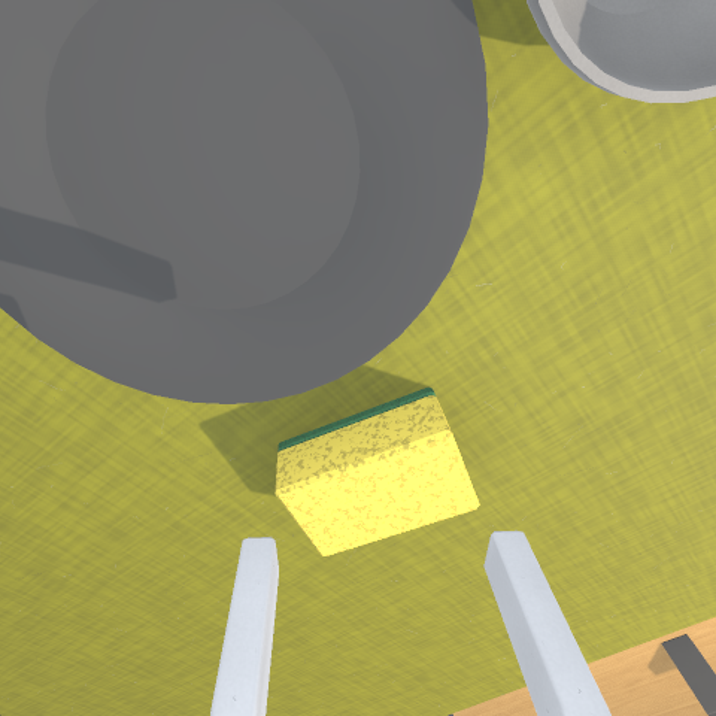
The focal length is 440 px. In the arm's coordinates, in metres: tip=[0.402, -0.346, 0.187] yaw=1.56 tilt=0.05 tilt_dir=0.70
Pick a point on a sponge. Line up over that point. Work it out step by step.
Sponge: at (375, 475)
Where the gripper would land: (350, 369)
Gap right in the picture ≈ 0.008 m
Gap up in the picture ≈ -0.036 m
Picture right, in the arm's axes = (cos(yaw), sin(yaw)) = (cos(1.56), sin(1.56)) = (0.011, 1.000)
Picture up, in the arm's axes = (-sin(yaw), cos(yaw)) = (-1.000, 0.011)
Move = gap right × picture right + gap up × picture up = 0.008 × (0.011, 1.000) + (-0.036) × (-1.000, 0.011) = (0.036, 0.008) m
New position = tip + move = (0.402, -0.346) + (0.036, 0.008) = (0.438, -0.338) m
Length of the move = √(0.036² + 0.008²) = 0.037 m
Lined up before the move (within 0.02 m)? 0.037 ≥ 0.02, so no
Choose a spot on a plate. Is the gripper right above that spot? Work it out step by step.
Plate: at (194, 173)
Where the gripper would land: (350, 369)
Gap right in the picture ≈ -0.059 m
Gap up in the picture ≈ 0.093 m
Picture right, in the arm's axes = (cos(yaw), sin(yaw)) = (cos(1.56), sin(1.56)) = (0.011, 1.000)
Picture up, in the arm's axes = (-sin(yaw), cos(yaw)) = (-1.000, 0.011)
Move = gap right × picture right + gap up × picture up = -0.059 × (0.011, 1.000) + 0.093 × (-1.000, 0.011) = (-0.094, -0.058) m
New position = tip + move = (0.402, -0.346) + (-0.094, -0.058) = (0.308, -0.404) m
Length of the move = √((-0.094)² + (-0.058)²) = 0.110 m
Lined up (within 0.02 m)? 0.110 ≥ 0.02, so no
